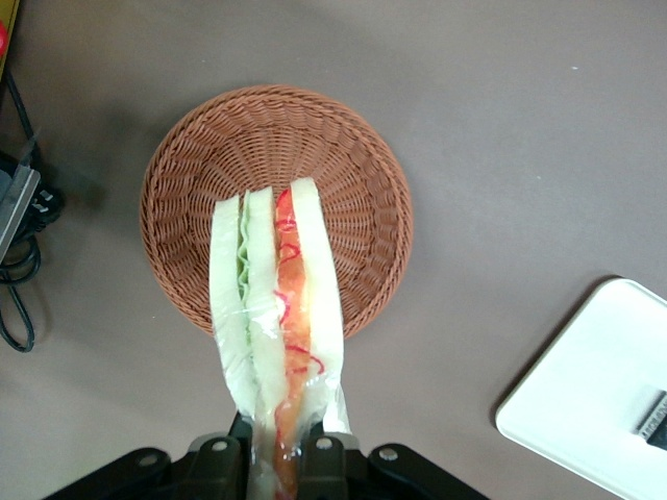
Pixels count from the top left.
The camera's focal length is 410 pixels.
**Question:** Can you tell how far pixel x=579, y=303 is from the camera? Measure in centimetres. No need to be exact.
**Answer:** 51 centimeters

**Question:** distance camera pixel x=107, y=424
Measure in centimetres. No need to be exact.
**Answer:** 57 centimeters

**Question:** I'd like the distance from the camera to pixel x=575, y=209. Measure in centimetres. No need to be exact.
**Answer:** 48 centimeters

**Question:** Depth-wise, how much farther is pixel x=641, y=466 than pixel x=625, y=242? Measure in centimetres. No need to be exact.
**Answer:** 9 centimeters

